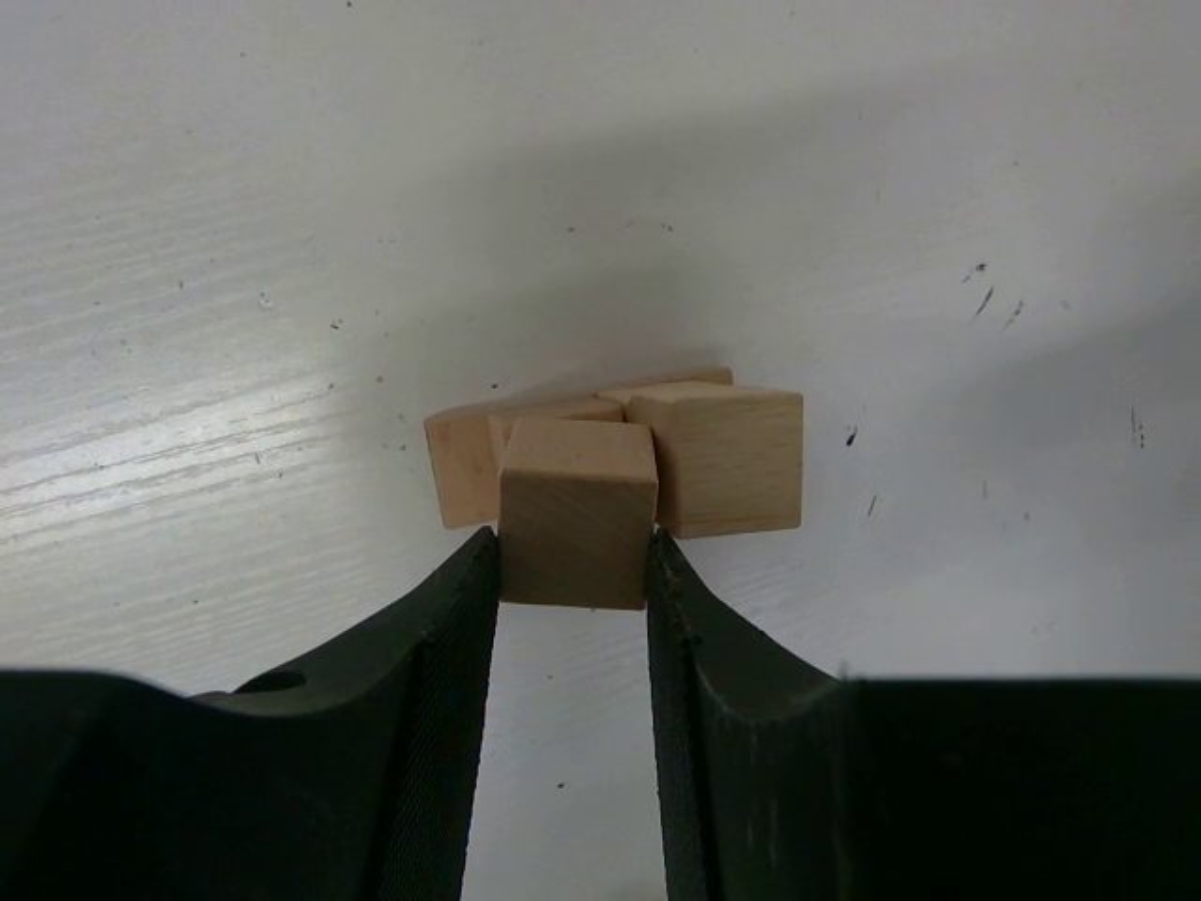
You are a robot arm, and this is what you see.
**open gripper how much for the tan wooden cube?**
Around 2.9 centimeters across.

